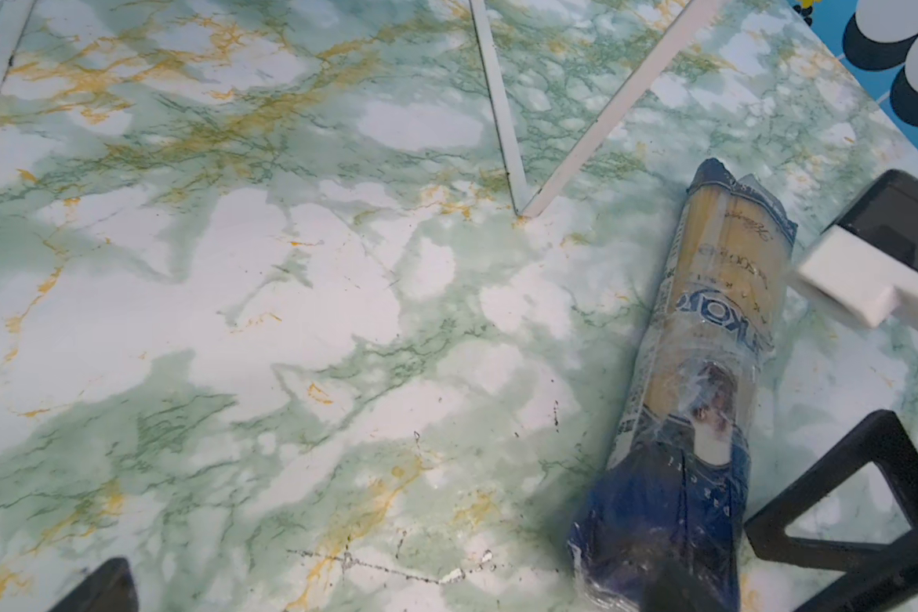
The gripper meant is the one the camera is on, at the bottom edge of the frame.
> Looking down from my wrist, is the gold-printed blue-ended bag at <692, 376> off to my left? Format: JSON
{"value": false}
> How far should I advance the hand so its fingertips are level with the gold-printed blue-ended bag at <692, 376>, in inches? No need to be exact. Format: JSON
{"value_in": 6}
